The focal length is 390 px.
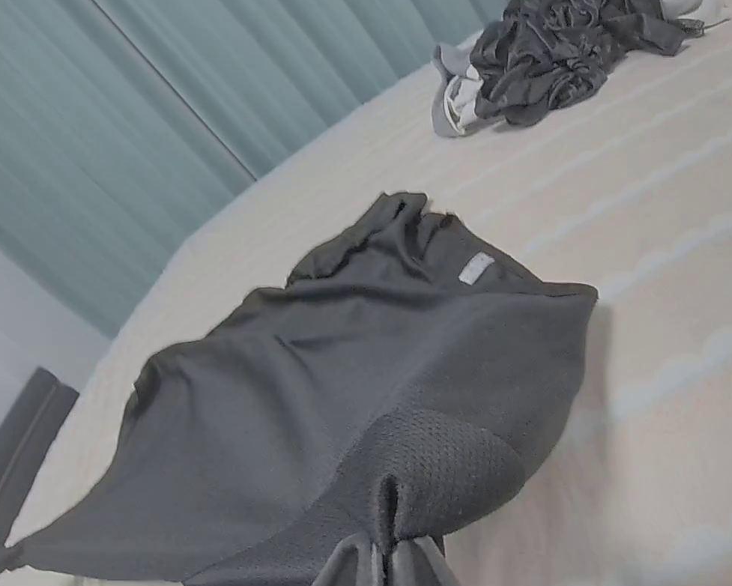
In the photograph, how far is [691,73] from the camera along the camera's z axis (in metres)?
0.312

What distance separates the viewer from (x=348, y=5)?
135.2 centimetres

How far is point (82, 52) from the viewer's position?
4.480ft

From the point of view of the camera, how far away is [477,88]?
46.7cm

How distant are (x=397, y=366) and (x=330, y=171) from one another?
659 millimetres

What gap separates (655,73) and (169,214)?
2.027m

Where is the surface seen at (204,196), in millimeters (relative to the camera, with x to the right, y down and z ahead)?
(-790, -482, 1820)

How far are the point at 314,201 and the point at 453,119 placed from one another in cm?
31.4

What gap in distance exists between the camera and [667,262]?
0.200m

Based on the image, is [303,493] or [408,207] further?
[408,207]

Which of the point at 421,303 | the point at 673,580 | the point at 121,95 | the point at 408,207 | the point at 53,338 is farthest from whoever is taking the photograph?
the point at 53,338

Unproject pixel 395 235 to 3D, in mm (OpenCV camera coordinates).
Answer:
(29, -57, 384)

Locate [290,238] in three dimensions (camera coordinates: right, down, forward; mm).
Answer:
(-129, -94, 659)

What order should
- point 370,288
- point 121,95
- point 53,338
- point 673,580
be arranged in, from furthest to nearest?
point 53,338, point 121,95, point 370,288, point 673,580

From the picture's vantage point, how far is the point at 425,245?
1.182ft

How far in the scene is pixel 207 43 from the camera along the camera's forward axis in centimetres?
141.6

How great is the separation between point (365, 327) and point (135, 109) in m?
1.841

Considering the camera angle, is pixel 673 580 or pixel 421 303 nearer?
pixel 673 580

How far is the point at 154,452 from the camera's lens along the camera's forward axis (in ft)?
1.311

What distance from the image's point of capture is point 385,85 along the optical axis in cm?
153.5

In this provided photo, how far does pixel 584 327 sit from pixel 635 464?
0.075m

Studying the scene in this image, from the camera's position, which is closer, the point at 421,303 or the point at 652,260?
the point at 652,260

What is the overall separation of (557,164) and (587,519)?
314 millimetres
